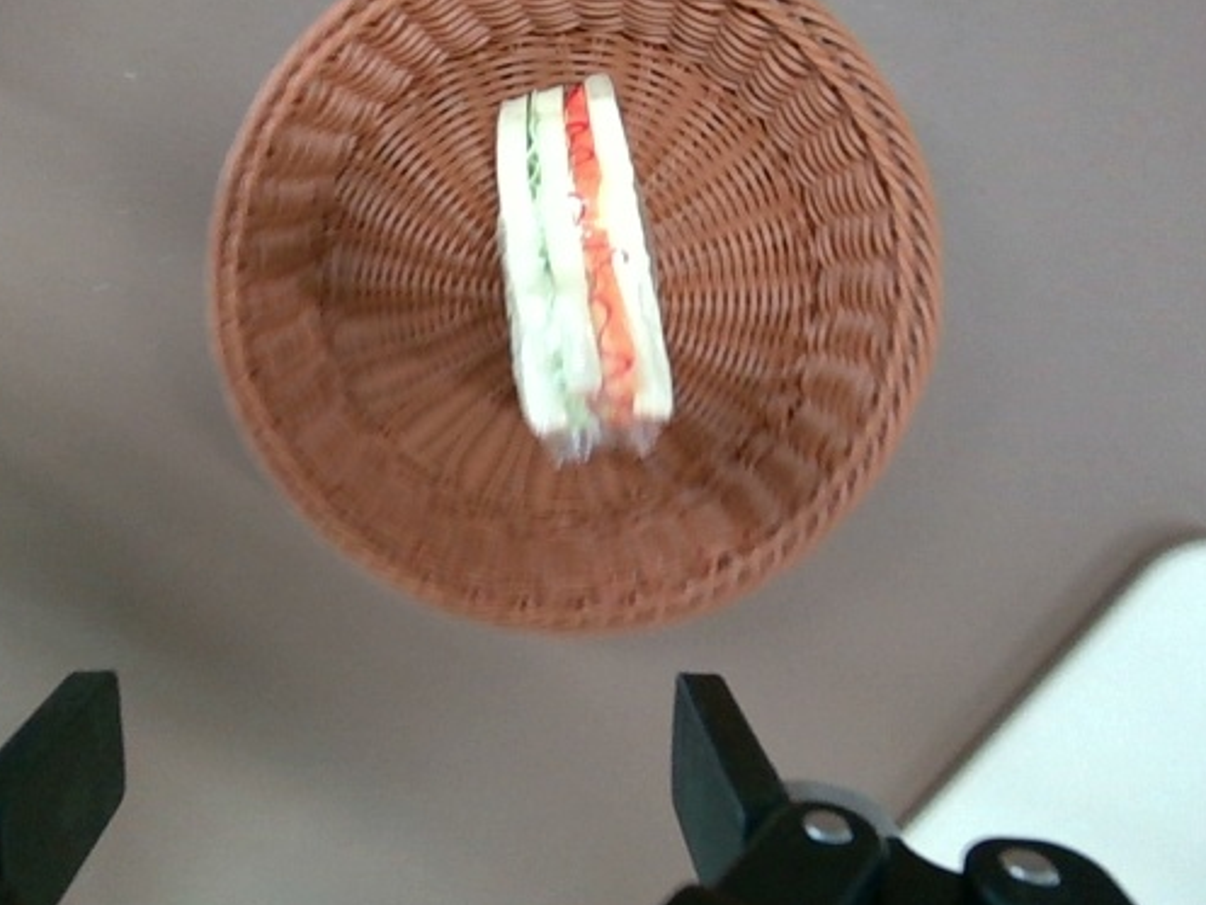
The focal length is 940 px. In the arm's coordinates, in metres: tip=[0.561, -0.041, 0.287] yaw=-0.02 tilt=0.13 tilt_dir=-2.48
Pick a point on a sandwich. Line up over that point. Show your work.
Sandwich: pixel (583, 265)
Where the gripper would land: (504, 354)
Gap right in the picture ≈ 0.033 m
Gap up in the picture ≈ 0.051 m
Picture right, in the arm's axes = (cos(yaw), sin(yaw)) = (cos(-0.02), sin(-0.02)) = (1.000, -0.020)
Picture up, in the arm's axes = (-sin(yaw), cos(yaw)) = (0.020, 1.000)
Move = gap right × picture right + gap up × picture up = 0.033 × (1.000, -0.020) + 0.051 × (0.020, 1.000) = (0.034, 0.050) m
New position = tip + move = (0.561, -0.041) + (0.034, 0.050) = (0.595, 0.009) m
Distance to move = √(0.034² + 0.050²) = 0.060 m
Lined up to begin with (within 0.02 m)? 0.060 ≥ 0.02, so no
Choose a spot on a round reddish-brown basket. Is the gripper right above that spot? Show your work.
Round reddish-brown basket: pixel (326, 445)
Where the gripper would land: (504, 354)
Gap right in the picture ≈ -0.081 m
Gap up in the picture ≈ -0.041 m
Picture right, in the arm's axes = (cos(yaw), sin(yaw)) = (cos(-0.02), sin(-0.02)) = (1.000, -0.020)
Picture up, in the arm's axes = (-sin(yaw), cos(yaw)) = (0.020, 1.000)
Move = gap right × picture right + gap up × picture up = -0.081 × (1.000, -0.020) + (-0.041) × (0.020, 1.000) = (-0.082, -0.039) m
New position = tip + move = (0.561, -0.041) + (-0.082, -0.039) = (0.479, -0.080) m
Distance to move = √((-0.082)² + (-0.039)²) = 0.091 m
Lined up (within 0.02 m)? 0.091 ≥ 0.02, so no
